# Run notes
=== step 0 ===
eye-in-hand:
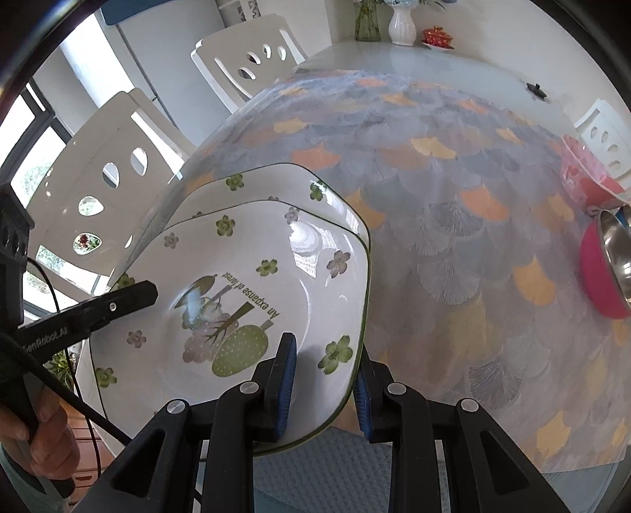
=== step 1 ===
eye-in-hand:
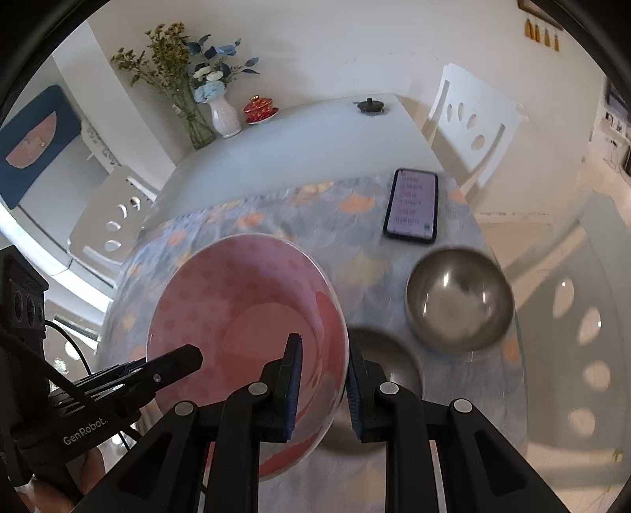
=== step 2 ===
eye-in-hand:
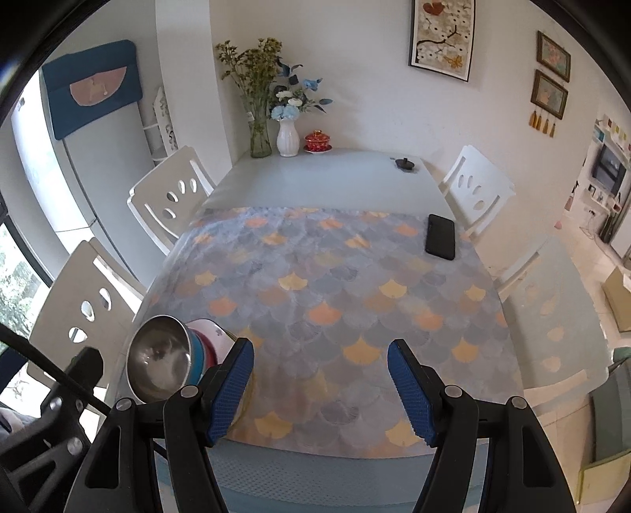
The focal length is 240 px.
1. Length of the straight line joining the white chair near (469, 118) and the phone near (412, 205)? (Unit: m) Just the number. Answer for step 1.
0.321
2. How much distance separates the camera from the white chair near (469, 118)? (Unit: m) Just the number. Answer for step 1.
0.376
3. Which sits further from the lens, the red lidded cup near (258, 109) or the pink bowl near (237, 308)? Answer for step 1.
red lidded cup
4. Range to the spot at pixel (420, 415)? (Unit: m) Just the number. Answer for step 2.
0.072
